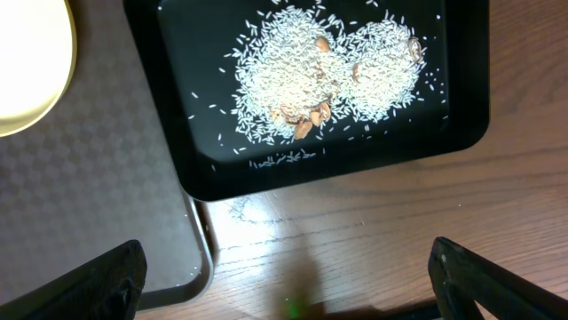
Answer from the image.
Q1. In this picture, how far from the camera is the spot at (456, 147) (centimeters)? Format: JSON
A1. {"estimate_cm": 26}

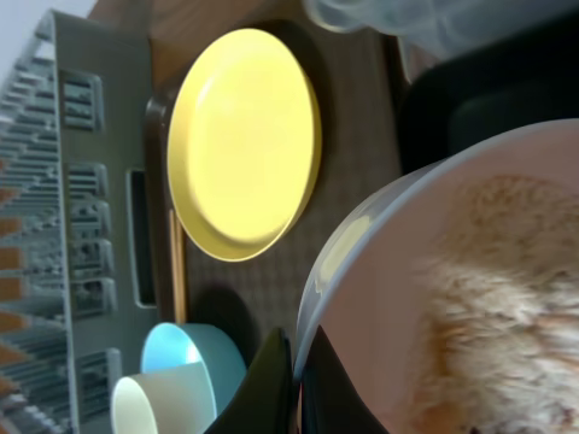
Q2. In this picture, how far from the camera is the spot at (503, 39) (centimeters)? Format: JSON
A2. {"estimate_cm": 17}

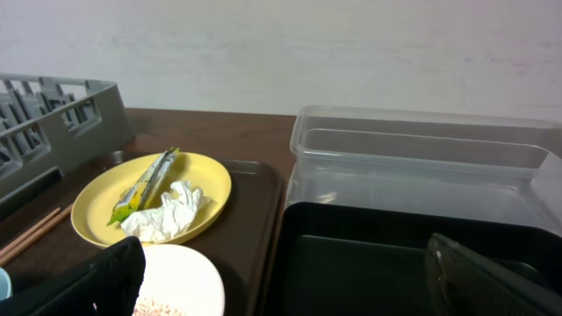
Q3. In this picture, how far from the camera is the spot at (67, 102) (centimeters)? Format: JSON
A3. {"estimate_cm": 47}

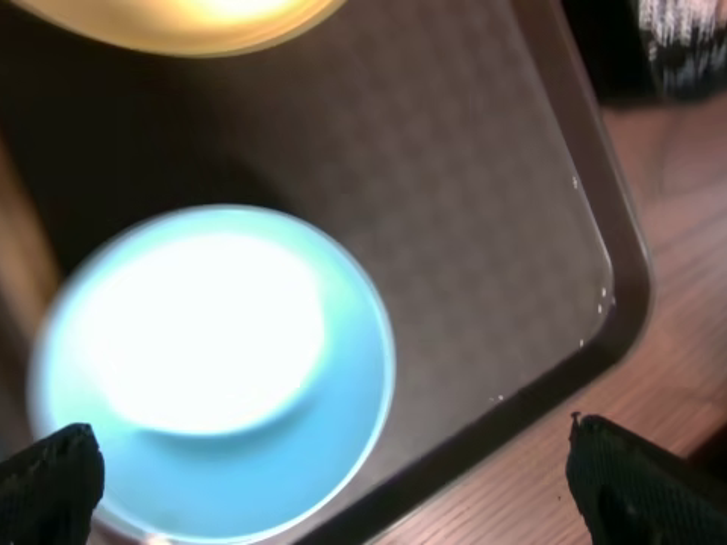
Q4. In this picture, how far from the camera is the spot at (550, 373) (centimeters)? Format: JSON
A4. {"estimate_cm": 27}

